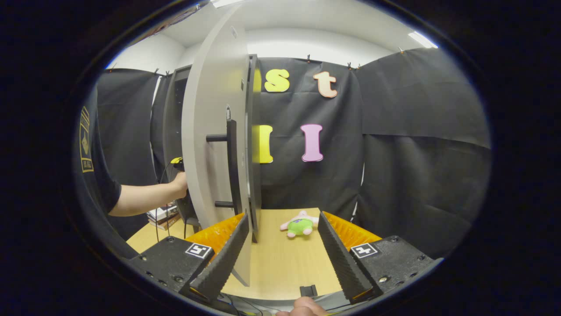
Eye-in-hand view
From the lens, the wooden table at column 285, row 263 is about 17in away.
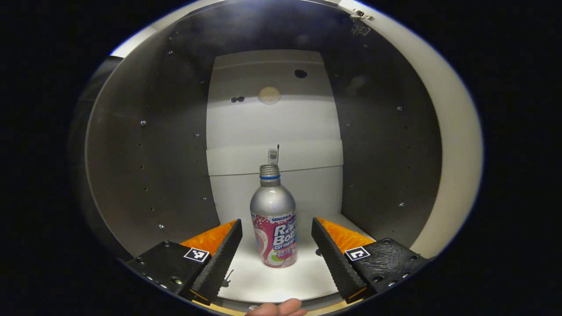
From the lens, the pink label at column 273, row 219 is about 6in away.
